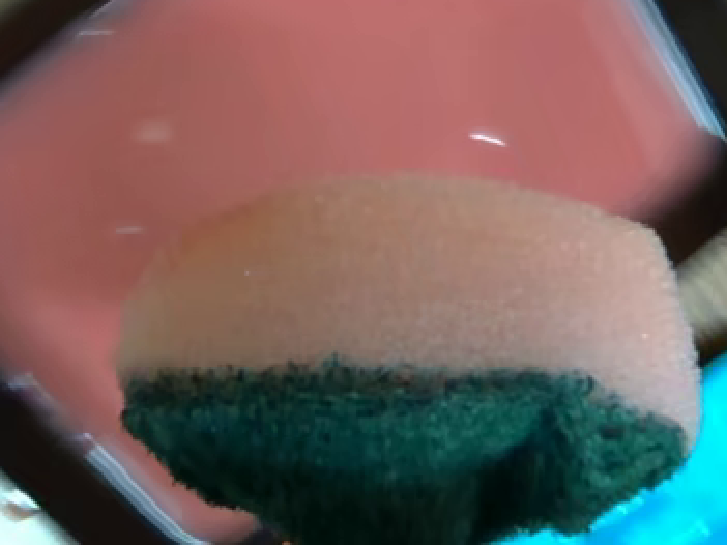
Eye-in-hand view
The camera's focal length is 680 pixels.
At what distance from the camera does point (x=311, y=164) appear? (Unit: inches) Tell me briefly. Seen from the camera, point (x=311, y=164) lies at a depth of 9.2 in.
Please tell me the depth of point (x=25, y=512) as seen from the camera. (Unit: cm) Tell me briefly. The depth of point (x=25, y=512) is 25.1 cm.
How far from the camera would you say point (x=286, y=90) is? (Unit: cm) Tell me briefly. Looking through the camera, point (x=286, y=90) is about 22.6 cm away.
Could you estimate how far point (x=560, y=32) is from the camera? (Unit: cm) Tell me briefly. The distance from the camera to point (x=560, y=32) is 23.2 cm.
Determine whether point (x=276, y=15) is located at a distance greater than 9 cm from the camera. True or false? true
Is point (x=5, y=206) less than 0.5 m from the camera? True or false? true
